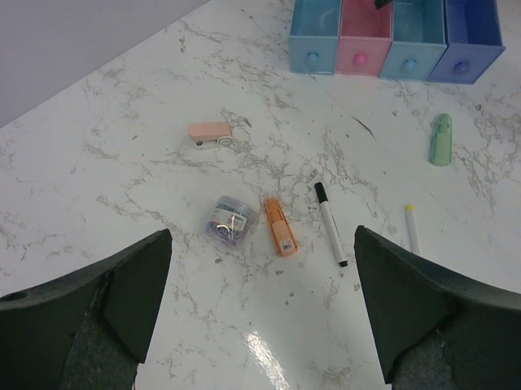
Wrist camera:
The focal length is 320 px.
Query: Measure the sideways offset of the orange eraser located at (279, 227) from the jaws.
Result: 2.2 cm to the right
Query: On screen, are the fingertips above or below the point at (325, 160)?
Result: below
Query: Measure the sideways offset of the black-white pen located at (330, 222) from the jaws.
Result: 9.1 cm to the right
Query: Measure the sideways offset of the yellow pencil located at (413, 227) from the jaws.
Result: 20.3 cm to the right
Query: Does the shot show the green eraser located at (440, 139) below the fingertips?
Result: no
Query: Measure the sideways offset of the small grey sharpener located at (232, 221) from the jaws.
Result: 3.9 cm to the left
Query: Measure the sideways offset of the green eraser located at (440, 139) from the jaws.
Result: 25.8 cm to the right
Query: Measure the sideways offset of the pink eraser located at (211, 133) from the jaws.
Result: 7.8 cm to the left
